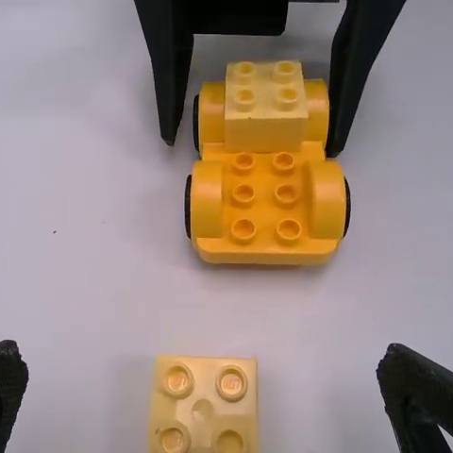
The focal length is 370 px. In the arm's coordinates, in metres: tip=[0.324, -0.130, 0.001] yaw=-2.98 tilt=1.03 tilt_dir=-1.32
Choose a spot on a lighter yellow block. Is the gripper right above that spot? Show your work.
Lighter yellow block: at (204, 398)
Spot straight below the gripper: (209, 377)
Error right in the picture ~ -0.001 m
Error up in the picture ~ -0.006 m
Picture right, in the arm's axes = (cos(yaw), sin(yaw)) = (cos(-2.98), sin(-2.98)) = (-0.987, -0.161)
Picture up, in the arm's axes = (-sin(yaw), cos(yaw)) = (0.161, -0.987)
Move = error right * picture right + error up * picture up = -0.001 * (-0.987, -0.161) + (-0.006) * (0.161, -0.987) = (0.000, 0.006) m
New position = tip + move = (0.324, -0.130) + (0.000, 0.006) = (0.324, -0.124) m
Distance to move = sqrt(0.000**2 + 0.006**2) = 0.006 m
Lined up (within 0.02 m)? 0.006 < 0.02, so yes
